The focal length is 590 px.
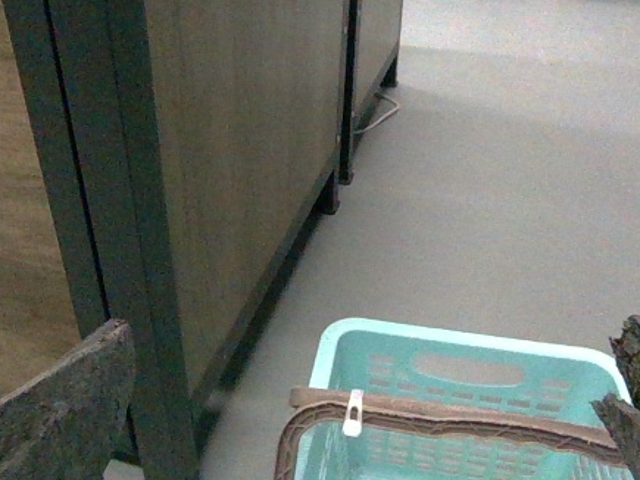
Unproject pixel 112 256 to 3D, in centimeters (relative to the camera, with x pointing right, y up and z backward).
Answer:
(-15.1, -1.2, -42.7)

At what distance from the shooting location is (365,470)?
0.66 metres

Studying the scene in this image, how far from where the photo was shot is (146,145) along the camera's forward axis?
1.285 feet

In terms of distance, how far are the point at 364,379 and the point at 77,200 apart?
1.061 ft

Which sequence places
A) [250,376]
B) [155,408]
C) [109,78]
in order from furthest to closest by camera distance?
[250,376]
[155,408]
[109,78]

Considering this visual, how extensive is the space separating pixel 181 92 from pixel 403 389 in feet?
1.19

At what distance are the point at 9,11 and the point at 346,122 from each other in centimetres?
82.0

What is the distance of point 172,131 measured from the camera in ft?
1.45

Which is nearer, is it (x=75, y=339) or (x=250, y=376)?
(x=75, y=339)

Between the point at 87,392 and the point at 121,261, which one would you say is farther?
the point at 121,261

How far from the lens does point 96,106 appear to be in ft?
1.19

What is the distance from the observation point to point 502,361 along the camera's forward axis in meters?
0.56

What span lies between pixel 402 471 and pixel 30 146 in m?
0.50

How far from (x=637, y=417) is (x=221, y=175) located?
482mm

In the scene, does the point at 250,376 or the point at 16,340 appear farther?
the point at 250,376

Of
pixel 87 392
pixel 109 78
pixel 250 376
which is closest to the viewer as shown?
pixel 87 392

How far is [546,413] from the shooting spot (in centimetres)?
59.4

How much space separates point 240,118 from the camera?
0.57 meters

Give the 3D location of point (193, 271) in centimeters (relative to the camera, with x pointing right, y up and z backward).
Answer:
(-11.2, -2.8, -52.0)

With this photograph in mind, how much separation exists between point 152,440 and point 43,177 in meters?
0.26

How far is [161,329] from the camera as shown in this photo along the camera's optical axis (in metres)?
0.46

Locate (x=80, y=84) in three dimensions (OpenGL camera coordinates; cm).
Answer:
(-14.9, 9.6, -35.8)

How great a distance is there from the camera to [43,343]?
0.53 metres
